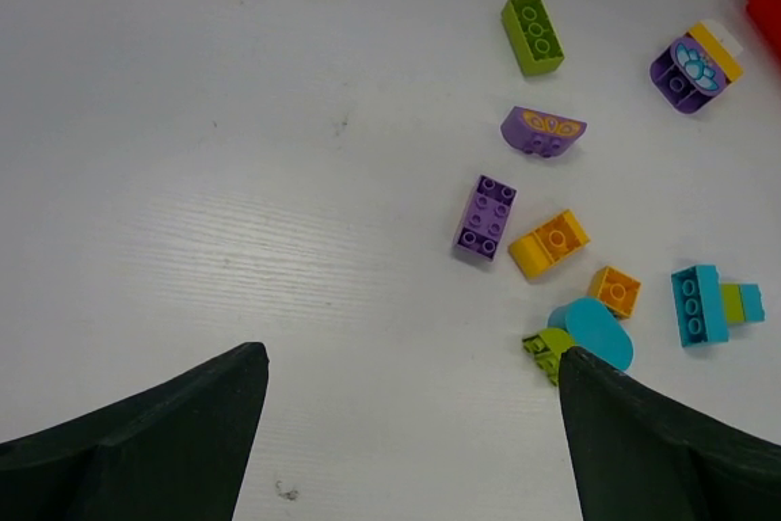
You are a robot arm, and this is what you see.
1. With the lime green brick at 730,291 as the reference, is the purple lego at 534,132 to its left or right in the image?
left
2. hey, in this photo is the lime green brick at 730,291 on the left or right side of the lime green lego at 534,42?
right
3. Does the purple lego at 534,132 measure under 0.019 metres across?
nope
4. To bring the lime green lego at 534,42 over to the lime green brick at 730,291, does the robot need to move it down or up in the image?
down
